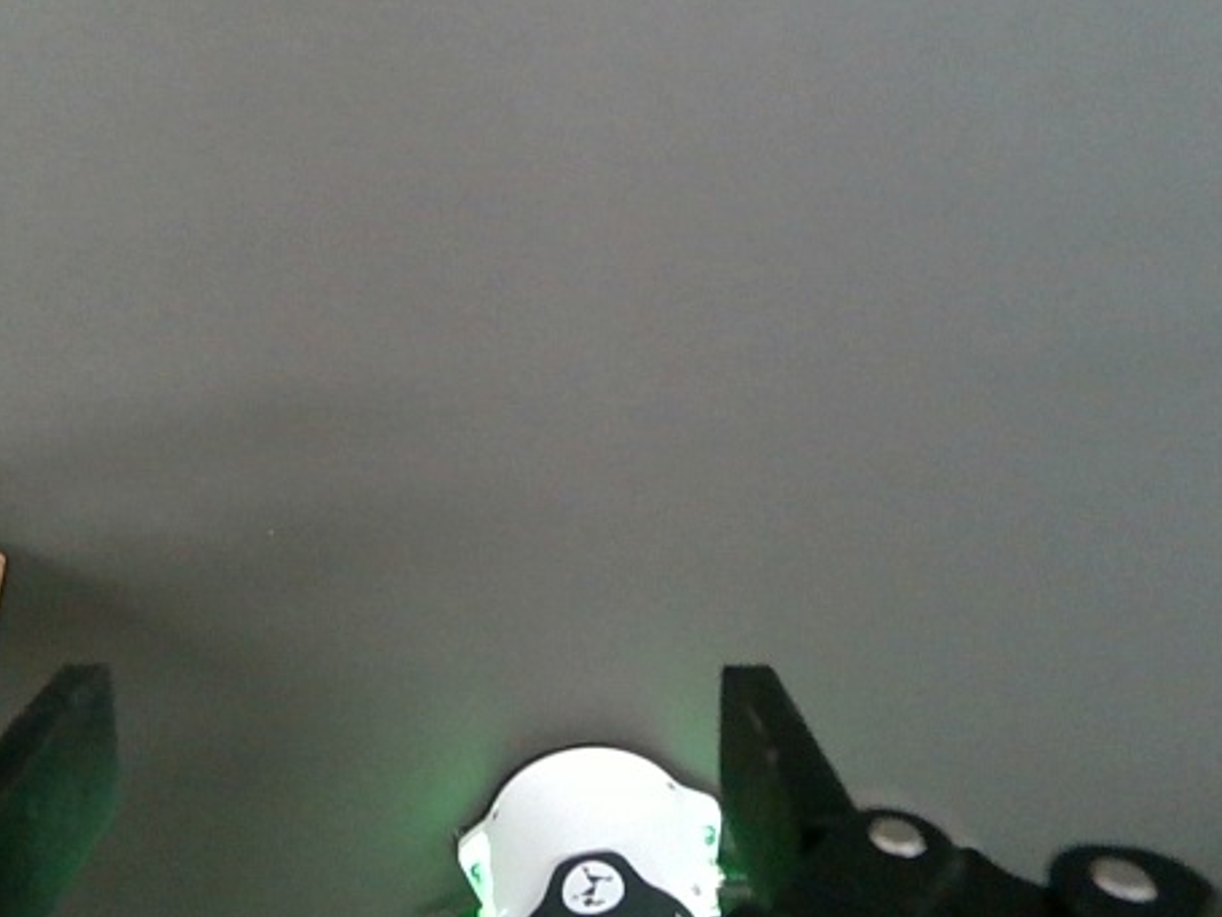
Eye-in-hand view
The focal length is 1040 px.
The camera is 61 cm above the table.
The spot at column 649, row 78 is 0 cm above the table.
